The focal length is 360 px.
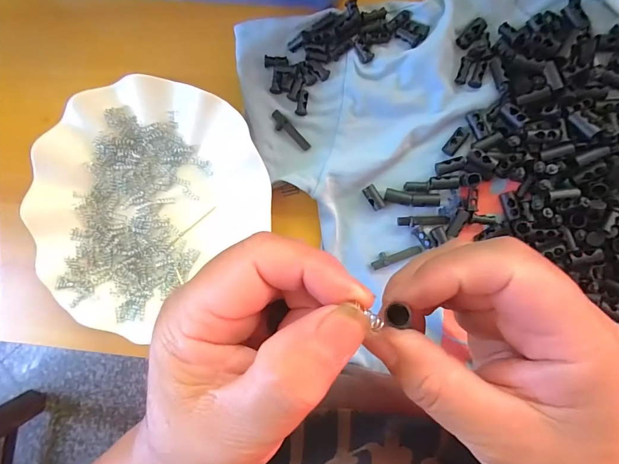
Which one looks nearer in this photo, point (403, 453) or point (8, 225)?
point (403, 453)

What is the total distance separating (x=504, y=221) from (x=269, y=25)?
0.682 ft

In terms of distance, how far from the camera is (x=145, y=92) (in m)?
0.254

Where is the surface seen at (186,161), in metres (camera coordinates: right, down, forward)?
(-0.091, -0.052, 0.267)

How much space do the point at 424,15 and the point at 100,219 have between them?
0.274 metres

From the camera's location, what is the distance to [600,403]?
0.115m

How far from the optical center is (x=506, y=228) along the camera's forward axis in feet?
0.784

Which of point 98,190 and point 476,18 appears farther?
point 98,190

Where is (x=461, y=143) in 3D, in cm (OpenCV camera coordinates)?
(10.0, -5.9, 24.2)

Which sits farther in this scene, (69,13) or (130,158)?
(69,13)

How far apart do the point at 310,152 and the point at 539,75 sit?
0.150 m

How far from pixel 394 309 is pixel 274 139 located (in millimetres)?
173

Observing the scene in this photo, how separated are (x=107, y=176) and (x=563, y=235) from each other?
1.044ft

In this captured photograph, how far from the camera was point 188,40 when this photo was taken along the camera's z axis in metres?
0.419

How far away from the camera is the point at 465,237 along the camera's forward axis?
245 millimetres

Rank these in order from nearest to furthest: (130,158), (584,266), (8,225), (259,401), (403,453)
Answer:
(259,401), (403,453), (584,266), (130,158), (8,225)

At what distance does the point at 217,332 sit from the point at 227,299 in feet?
0.042

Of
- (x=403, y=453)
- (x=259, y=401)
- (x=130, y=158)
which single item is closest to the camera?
(x=259, y=401)

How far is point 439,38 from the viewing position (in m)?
0.234

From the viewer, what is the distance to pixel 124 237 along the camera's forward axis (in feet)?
0.903

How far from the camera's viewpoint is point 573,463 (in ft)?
0.389

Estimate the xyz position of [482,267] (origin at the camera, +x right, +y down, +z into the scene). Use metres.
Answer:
(0.055, 0.011, 0.117)

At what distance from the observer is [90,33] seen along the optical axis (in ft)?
1.169
